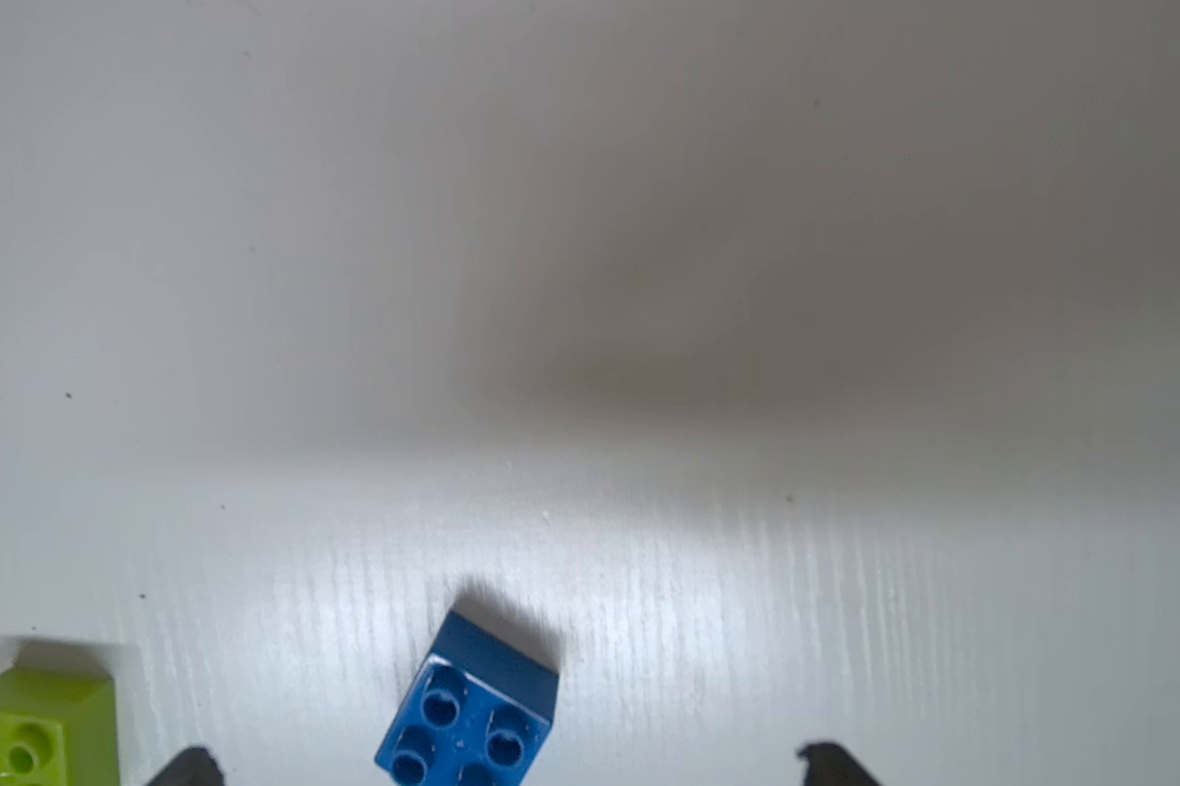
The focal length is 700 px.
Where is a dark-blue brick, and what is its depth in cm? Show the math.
Pixel: (465, 719)
Edges: (409, 692), (533, 762)
Apparent size = √((533 - 409)² + (762 - 692)²) = 142 px
Actual size ≈ 3.1 cm
Distance from the camera = focal length × actual size / apparent size = 700 × 3.1 / 142 = 15.3 cm
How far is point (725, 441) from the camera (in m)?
0.164
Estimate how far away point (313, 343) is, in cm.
17.4
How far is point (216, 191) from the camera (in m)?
0.173
